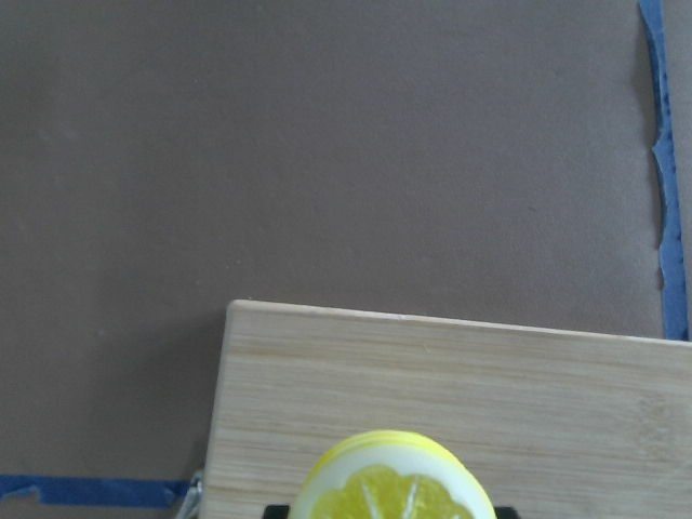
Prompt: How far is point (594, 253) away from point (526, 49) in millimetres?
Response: About 94 mm.

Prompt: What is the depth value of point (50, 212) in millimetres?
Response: About 210 mm.

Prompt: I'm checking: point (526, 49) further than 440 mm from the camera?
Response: No.

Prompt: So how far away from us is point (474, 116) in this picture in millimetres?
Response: About 215 mm.

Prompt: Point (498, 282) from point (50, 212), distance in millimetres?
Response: About 188 mm.

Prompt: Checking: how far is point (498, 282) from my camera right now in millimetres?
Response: About 202 mm.

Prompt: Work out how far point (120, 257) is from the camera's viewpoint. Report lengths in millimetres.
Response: About 206 mm.

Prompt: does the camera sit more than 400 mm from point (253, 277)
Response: No.

